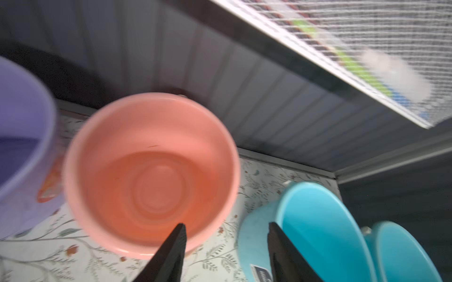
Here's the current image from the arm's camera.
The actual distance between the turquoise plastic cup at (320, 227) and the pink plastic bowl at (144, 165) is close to 0.41 m.
